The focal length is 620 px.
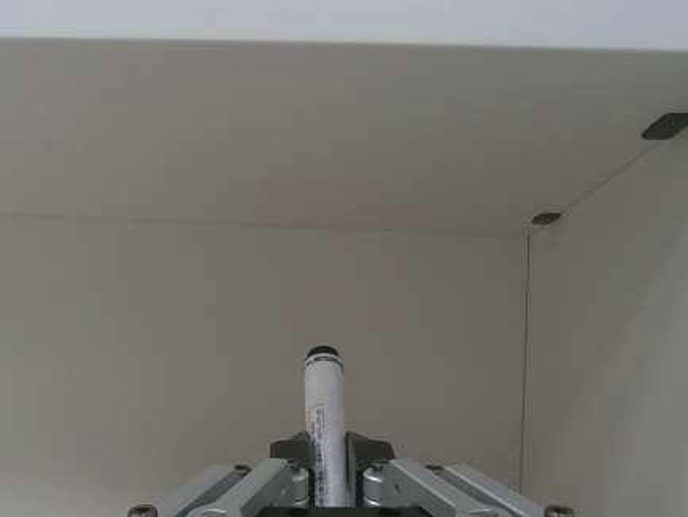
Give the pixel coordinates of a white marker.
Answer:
[321,422]

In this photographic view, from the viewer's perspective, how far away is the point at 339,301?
40.2 centimetres

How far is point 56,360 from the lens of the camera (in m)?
0.392

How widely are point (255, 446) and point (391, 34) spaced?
288 mm

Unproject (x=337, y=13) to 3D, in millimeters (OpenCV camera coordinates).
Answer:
(-2, -68, 180)

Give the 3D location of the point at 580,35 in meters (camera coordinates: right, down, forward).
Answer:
(0.064, -0.060, 0.178)

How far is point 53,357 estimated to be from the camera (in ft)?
1.286

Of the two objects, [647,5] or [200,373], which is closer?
[647,5]

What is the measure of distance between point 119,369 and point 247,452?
99 mm

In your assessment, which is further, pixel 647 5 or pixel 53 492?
pixel 53 492

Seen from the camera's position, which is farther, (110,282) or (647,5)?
(110,282)

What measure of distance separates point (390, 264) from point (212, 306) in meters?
0.118

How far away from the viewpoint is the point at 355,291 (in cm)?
40.3

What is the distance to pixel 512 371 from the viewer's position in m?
0.396

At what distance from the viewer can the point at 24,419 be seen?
15.19 inches

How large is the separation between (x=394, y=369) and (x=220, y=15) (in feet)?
0.875

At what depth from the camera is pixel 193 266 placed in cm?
40.3

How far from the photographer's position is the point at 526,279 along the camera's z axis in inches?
15.87
